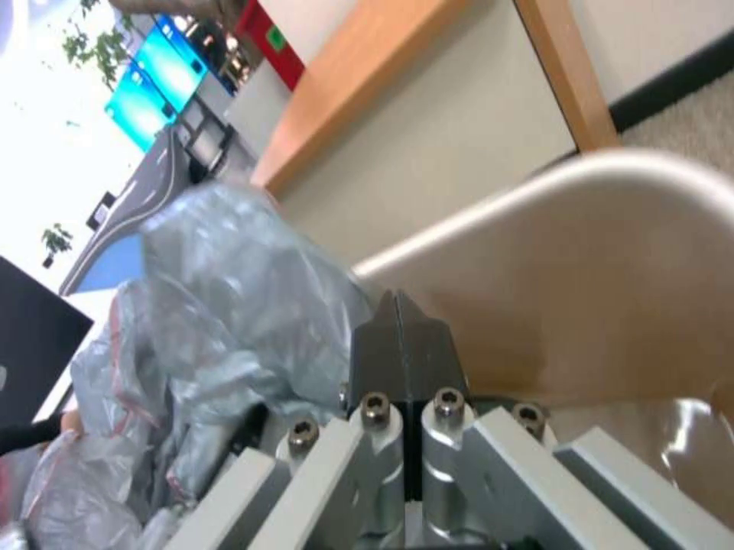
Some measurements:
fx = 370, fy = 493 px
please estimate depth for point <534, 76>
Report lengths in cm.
32.0 cm
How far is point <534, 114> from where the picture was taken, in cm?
34.1 cm
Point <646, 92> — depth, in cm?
63.7 cm
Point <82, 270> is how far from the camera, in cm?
453.2 cm
